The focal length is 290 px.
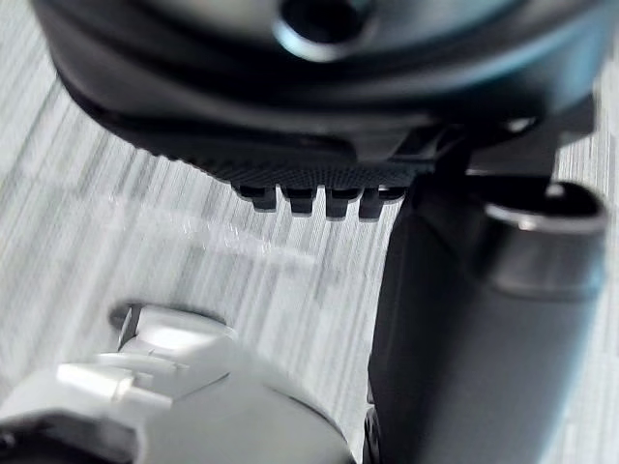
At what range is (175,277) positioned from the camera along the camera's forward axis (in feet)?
1.887

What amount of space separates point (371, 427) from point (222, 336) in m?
0.212

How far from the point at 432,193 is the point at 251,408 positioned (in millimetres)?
116

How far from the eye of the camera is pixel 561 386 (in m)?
0.047

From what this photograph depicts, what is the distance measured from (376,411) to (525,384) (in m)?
0.030

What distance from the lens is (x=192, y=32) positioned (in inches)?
1.50

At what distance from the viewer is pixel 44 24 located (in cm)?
4.1

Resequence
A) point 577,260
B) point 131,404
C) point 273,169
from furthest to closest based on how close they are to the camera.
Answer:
point 131,404 > point 273,169 > point 577,260

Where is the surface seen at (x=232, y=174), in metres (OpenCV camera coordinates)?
(-0.022, -0.017, 0.069)

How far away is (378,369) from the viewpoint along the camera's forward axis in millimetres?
60

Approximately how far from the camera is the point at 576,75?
0.133ft

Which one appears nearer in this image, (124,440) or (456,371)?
(456,371)

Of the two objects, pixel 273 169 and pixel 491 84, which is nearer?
pixel 491 84

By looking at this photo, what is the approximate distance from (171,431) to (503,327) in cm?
10.4

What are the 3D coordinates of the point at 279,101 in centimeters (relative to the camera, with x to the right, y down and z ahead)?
(-0.7, -2.2, 4.4)

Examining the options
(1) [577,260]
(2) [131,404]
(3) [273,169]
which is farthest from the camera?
(2) [131,404]

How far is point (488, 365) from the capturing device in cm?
4.5

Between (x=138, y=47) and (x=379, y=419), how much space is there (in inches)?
3.02

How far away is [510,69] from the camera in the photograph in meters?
0.040

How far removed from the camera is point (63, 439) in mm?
71

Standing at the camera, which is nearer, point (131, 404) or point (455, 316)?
point (455, 316)

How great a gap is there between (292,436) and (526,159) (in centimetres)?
11.7

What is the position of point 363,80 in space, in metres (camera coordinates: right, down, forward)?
(0.006, -0.024, 0.042)
